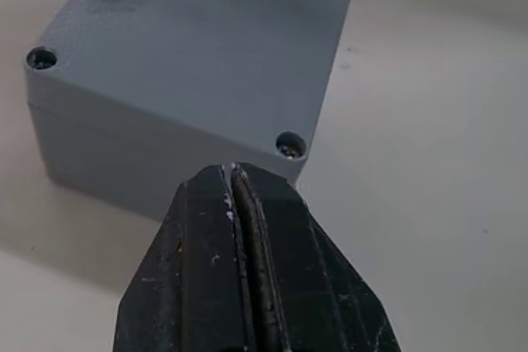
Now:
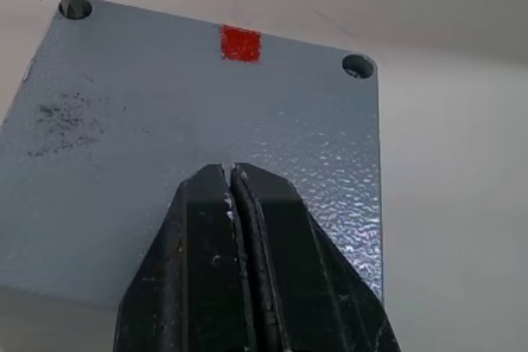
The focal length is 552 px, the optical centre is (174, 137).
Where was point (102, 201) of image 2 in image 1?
[133, 45]
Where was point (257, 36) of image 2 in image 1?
out of view
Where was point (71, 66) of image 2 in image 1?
out of view
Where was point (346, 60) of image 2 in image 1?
out of view
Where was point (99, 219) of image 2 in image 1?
[129, 54]
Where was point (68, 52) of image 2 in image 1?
out of view
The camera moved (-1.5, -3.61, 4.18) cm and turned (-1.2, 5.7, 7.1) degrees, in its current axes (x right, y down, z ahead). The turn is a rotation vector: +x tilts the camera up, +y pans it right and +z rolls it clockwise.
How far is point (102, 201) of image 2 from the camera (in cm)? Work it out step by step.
Same point in image 1: (133, 45)
Lens distortion: small
Without the rotation = (133, 45) rotated by (1.2, -5.7, -7.1) degrees = (65, 41)
Parallax in y = 41 - 201 = -160 px
Pixels from centre = 41 - 137 = -96 px
Depth = (focal length * move down - pixels from centre * move ahead) / parallax = (552 * (-3.61) - (-96) * 4.18) / (-160) = (-1992.72 - (-401.28)) / (-160) = -1591.44 / (-160) = 9.9 cm
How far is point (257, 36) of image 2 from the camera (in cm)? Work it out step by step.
Same point in image 1: out of view, so can't triangulate
Depth ≈ 12.8 cm
